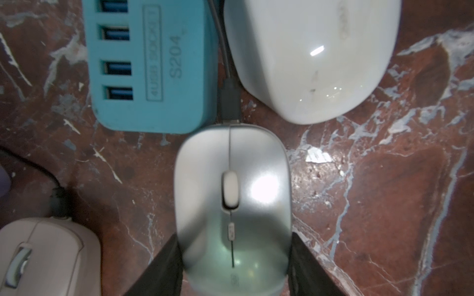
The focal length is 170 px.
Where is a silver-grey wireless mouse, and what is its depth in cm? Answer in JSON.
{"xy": [232, 180], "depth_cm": 7.4}
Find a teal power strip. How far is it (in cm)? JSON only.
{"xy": [152, 41], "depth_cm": 6.7}
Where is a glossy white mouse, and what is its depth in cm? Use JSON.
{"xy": [311, 50], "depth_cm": 6.2}
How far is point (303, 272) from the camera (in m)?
0.071
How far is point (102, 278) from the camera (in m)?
0.125
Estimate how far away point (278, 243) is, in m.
0.076
